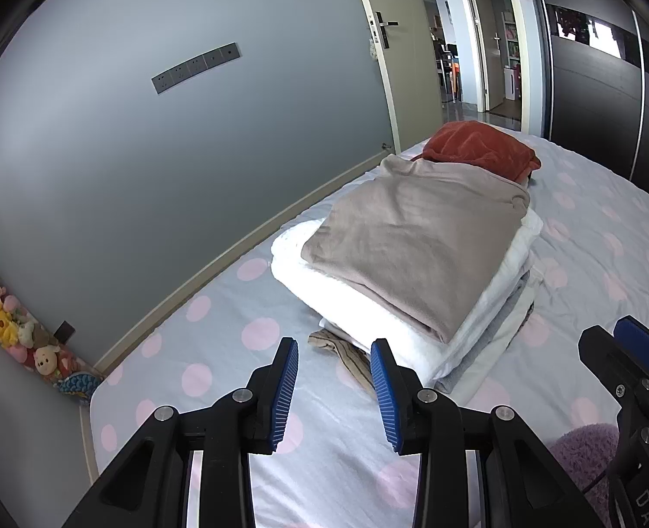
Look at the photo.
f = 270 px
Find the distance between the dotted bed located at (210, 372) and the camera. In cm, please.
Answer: 43.2cm
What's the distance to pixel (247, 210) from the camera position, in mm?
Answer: 1478mm
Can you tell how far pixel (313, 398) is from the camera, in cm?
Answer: 35.6cm
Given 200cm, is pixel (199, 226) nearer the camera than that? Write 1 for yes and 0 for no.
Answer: 1
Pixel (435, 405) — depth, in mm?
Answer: 68mm
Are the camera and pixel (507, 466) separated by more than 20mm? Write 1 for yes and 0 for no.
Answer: 1
